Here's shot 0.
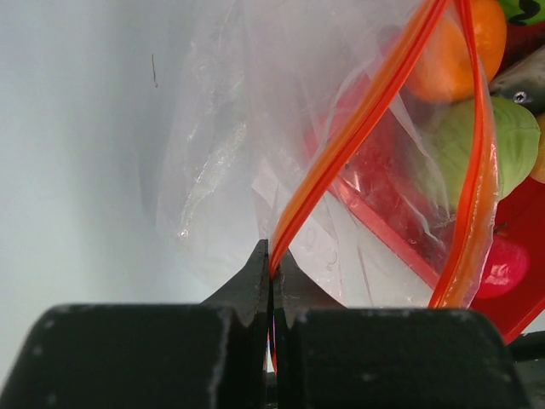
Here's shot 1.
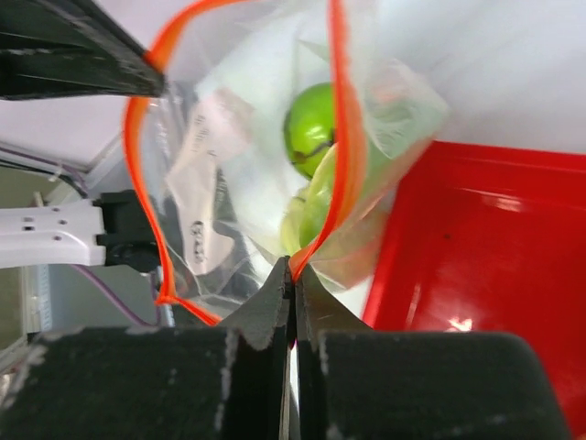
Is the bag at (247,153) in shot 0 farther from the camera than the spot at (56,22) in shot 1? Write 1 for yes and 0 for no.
1
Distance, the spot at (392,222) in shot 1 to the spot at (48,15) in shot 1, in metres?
0.256 m
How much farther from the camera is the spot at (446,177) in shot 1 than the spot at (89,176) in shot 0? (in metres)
0.055 m
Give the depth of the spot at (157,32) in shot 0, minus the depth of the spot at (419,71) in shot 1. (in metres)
-0.134 m
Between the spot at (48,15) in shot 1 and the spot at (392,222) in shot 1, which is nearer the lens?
The spot at (48,15) in shot 1
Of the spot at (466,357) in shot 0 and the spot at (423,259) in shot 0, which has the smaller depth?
The spot at (466,357) in shot 0
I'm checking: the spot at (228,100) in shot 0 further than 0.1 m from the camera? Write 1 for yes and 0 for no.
1
